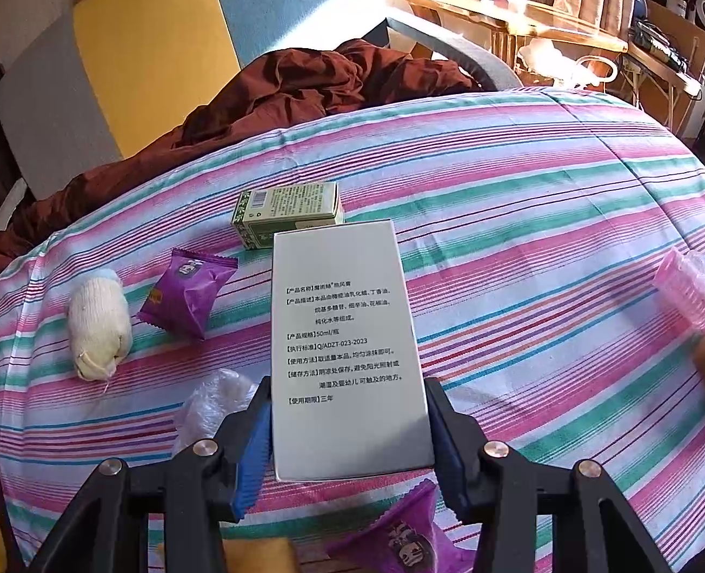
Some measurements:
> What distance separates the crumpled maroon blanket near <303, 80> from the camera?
43.5 centimeters
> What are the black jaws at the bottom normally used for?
They are used for gripping and picking up objects.
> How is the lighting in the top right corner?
It is lit by bright, direct light that overexposes some spots.
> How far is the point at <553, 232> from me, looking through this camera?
21.3 centimeters
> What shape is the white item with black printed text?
It is a rectangular box.
